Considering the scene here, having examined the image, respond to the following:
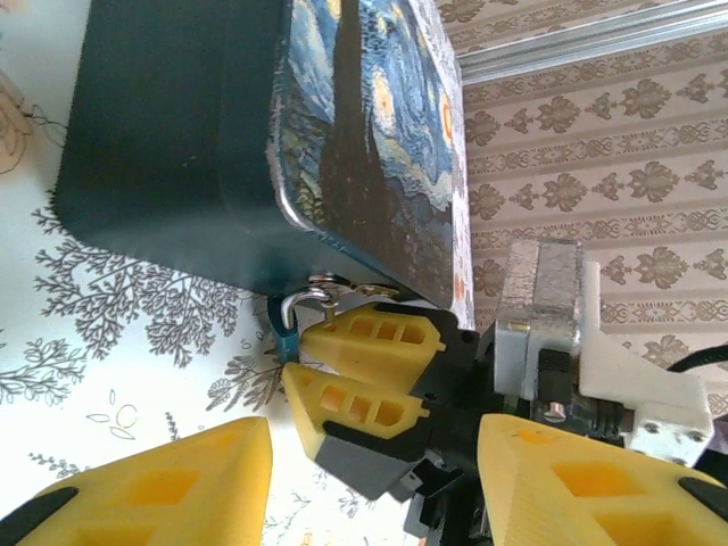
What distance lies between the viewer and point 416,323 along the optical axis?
0.19 m

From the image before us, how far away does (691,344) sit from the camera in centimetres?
68.3

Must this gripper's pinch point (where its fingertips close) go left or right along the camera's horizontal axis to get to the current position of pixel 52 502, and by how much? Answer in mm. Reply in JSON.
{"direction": "left", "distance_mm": 44}

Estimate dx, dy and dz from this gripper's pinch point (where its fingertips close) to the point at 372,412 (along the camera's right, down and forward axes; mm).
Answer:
(2, 17, 73)

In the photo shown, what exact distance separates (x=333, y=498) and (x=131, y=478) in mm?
242

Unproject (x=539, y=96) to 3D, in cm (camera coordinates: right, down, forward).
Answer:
(32.2, -32.0, 80.0)

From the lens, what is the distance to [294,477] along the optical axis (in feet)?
0.78

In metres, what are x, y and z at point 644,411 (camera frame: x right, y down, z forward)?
(0.094, 0.046, 0.146)

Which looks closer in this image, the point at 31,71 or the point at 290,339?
the point at 31,71

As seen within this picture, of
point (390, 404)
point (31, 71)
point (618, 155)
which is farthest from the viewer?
point (618, 155)

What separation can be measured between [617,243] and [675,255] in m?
0.08

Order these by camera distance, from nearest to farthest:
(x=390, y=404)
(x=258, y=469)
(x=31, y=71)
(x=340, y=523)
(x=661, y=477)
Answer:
1. (x=661, y=477)
2. (x=258, y=469)
3. (x=31, y=71)
4. (x=390, y=404)
5. (x=340, y=523)

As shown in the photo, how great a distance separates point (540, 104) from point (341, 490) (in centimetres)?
75.5

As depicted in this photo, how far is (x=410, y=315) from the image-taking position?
19.5 centimetres

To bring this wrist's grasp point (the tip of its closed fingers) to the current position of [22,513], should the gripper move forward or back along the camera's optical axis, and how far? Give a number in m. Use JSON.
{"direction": "back", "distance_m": 0.034}

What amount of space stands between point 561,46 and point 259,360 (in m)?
0.84

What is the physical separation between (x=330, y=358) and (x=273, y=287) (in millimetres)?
42

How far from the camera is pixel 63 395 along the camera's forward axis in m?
0.12

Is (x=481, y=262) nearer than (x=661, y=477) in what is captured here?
No

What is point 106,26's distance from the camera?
0.13 m

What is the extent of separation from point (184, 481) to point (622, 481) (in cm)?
6.7

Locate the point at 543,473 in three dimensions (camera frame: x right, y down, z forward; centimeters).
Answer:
(2.7, 2.9, 6.5)

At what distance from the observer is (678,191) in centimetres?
70.8

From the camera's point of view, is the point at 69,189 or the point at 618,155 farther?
the point at 618,155

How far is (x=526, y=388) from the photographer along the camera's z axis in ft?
0.53

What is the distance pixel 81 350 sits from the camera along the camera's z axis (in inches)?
5.10

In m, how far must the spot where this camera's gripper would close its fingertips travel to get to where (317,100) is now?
0.08
